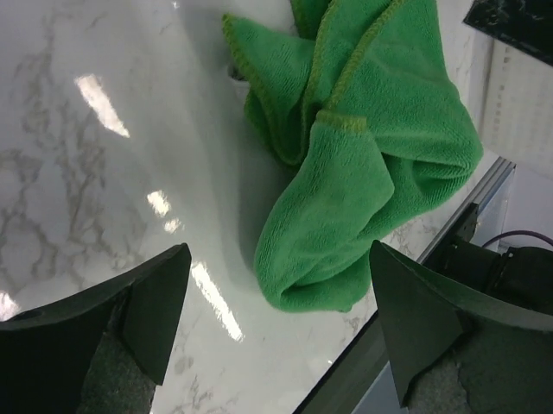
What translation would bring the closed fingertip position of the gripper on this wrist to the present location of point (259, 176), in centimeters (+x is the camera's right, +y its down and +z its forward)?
(-1.1, -3.7, 4.9)

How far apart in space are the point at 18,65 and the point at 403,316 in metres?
0.149

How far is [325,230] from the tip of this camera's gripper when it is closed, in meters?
0.045

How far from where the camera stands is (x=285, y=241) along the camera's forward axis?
0.589ft

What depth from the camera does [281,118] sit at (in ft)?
0.546

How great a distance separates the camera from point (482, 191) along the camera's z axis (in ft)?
1.785

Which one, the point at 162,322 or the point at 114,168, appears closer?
the point at 162,322

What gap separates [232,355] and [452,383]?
18.3 centimetres

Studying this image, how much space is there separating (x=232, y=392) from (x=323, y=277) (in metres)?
0.110

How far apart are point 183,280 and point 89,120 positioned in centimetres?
7.2

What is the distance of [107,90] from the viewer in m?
0.129

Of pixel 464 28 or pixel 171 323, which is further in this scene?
pixel 464 28

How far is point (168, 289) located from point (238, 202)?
8.2cm

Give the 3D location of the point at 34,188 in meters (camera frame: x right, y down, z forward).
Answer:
(-0.090, -0.007, 0.123)

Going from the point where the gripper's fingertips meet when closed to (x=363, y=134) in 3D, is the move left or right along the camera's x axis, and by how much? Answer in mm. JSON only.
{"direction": "right", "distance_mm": 37}

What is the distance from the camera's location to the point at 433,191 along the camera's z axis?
0.199m

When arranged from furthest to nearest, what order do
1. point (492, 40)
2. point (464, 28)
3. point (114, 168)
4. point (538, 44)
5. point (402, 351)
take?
1. point (492, 40)
2. point (464, 28)
3. point (538, 44)
4. point (114, 168)
5. point (402, 351)

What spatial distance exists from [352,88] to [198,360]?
0.600ft

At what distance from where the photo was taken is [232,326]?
0.223 meters

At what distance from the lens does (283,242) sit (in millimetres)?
180

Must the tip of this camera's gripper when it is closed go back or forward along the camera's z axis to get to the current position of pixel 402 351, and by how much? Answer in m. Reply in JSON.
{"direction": "back", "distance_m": 0.041}

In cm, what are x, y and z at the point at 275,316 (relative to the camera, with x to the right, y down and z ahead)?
(-0.5, 8.1, 25.3)

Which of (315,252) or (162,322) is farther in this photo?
(315,252)

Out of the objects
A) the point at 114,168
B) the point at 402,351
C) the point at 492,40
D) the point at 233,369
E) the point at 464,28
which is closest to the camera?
the point at 402,351

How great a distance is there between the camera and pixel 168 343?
0.397 ft

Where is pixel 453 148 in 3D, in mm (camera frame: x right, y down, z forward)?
(91, -32, 179)

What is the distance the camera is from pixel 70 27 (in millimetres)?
115
